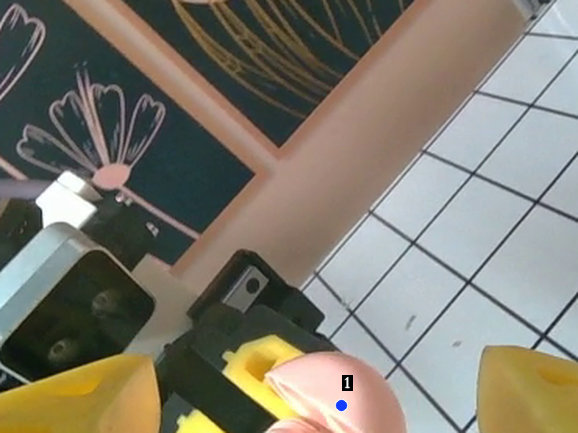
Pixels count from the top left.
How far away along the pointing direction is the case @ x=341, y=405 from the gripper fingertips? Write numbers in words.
three centimetres

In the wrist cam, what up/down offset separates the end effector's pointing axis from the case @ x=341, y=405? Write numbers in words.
four centimetres down

